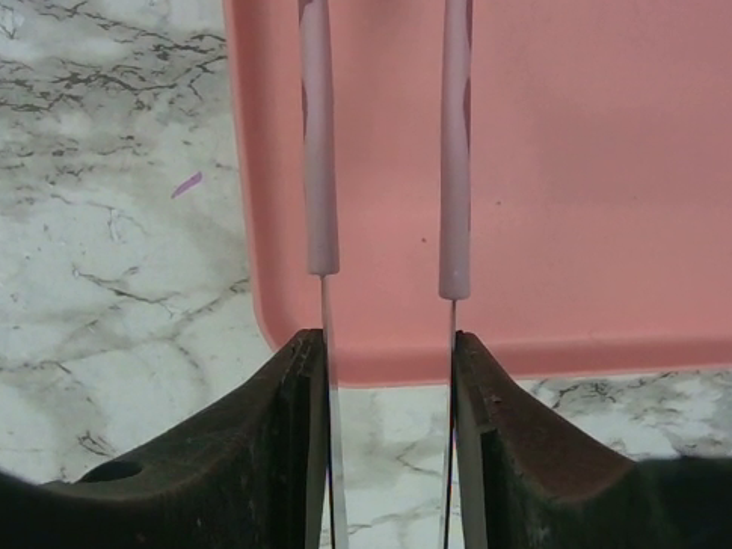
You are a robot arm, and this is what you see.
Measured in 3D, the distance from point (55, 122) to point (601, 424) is 22 cm.
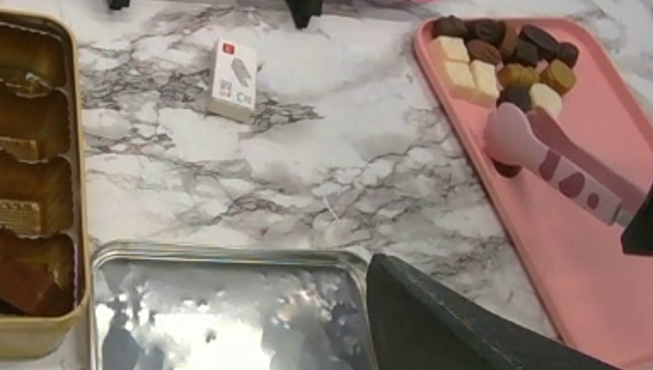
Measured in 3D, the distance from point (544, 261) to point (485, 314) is 48 cm.
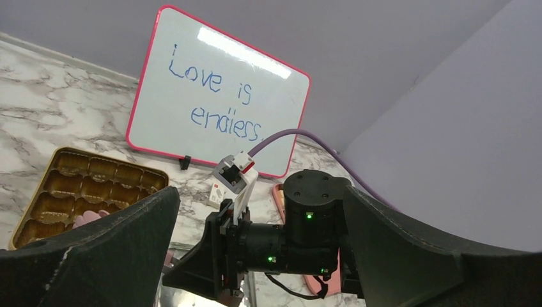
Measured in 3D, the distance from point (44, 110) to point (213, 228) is 46 cm.
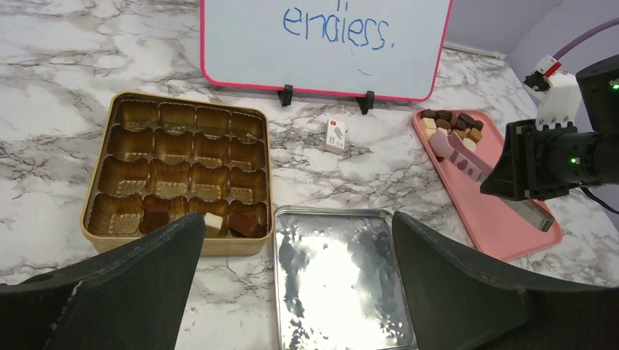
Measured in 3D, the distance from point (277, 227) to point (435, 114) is 40 cm.
